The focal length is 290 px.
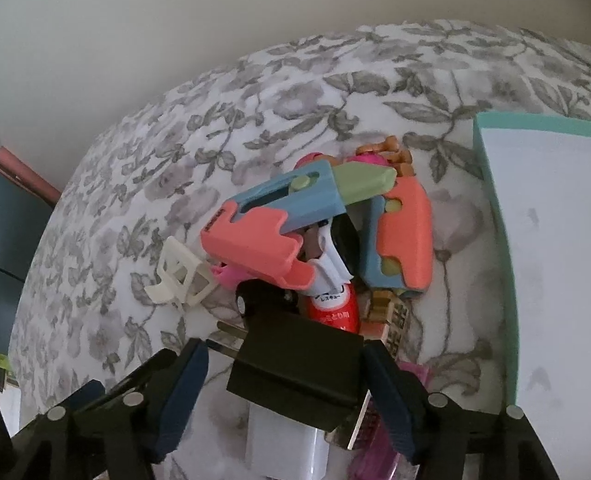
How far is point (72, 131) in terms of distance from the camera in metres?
0.70

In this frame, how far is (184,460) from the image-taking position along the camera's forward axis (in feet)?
0.48

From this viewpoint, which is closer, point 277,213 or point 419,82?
point 277,213

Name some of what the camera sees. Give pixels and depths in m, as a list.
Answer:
- black plug adapter (295,367): 0.104 m

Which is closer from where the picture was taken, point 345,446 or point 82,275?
point 345,446

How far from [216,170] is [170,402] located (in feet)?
0.79

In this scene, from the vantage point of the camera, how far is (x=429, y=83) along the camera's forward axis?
0.21 meters

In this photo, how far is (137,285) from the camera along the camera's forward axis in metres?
0.25

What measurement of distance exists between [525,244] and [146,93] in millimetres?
739

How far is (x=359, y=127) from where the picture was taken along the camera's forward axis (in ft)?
0.74

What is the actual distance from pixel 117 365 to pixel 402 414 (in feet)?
0.84

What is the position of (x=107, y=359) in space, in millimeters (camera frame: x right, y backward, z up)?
(-189, -221, -116)

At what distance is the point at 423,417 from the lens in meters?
0.06

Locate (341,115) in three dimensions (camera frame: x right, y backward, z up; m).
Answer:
(0.042, -0.241, 0.114)

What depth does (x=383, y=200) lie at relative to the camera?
0.534ft

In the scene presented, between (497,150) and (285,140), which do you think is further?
(285,140)

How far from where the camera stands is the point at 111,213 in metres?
0.35

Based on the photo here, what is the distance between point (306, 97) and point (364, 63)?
0.09m
